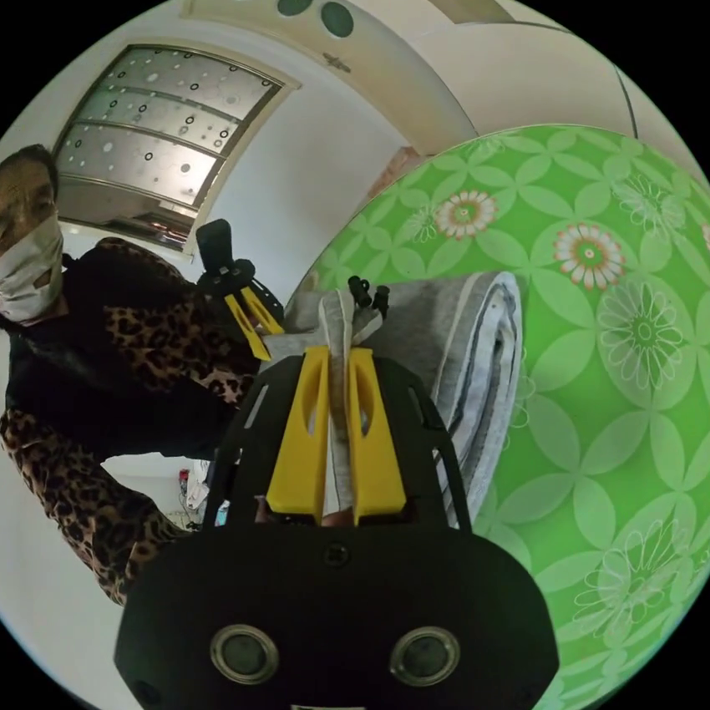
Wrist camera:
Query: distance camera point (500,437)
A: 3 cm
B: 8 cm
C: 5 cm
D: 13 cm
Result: D: 13 cm
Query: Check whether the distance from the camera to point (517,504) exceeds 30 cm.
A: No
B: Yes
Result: A: No
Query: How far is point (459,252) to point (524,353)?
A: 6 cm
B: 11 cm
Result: B: 11 cm
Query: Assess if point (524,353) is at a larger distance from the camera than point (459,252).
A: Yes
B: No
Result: B: No
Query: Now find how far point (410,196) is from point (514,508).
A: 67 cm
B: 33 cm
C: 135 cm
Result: B: 33 cm
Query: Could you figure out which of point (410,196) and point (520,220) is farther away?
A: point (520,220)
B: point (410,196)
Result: B: point (410,196)
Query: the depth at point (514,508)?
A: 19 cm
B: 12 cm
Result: B: 12 cm
